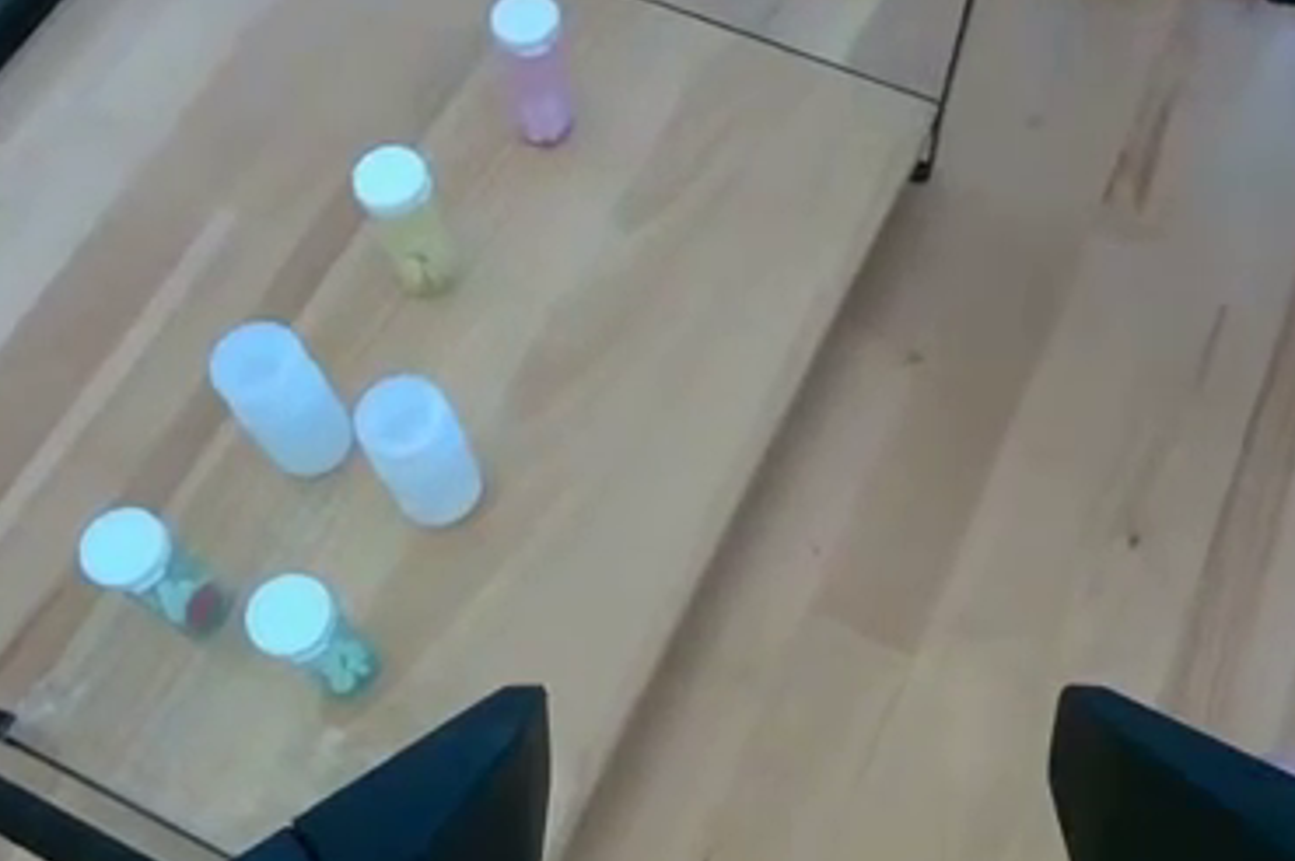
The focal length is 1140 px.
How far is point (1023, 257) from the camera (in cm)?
52.2
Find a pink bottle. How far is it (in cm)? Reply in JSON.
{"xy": [523, 19], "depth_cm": 43.6}
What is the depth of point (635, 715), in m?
0.445
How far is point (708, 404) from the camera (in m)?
0.446
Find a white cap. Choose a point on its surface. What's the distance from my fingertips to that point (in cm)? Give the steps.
Where the fingertips would meet: at (798, 750), depth: about 11.0 cm
White cap: at (127, 544), depth: about 35.9 cm
Forward = object depth - fingertip depth = 35.9 - 11.0 = 24.9 cm
Right of the fingertips: about -19.0 cm
Down from the fingertips: about -2.2 cm
Distance = sqrt(forward^2 + right^2 + down^2) = sqrt(24.9^2 + (-19.0)^2 + (-2.2)^2) = 31.4 cm
